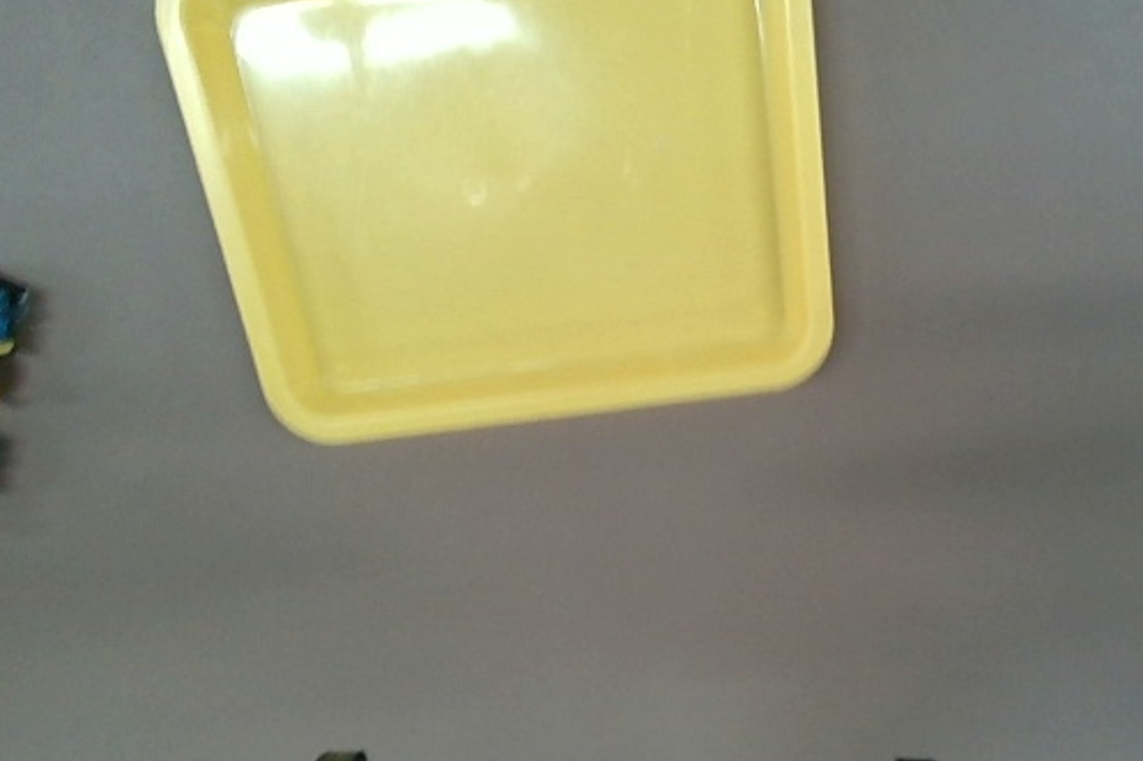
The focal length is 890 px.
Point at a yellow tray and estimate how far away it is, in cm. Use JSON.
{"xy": [504, 139], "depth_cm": 50.2}
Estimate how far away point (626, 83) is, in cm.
49.4
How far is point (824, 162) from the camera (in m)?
0.510
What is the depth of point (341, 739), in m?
0.630
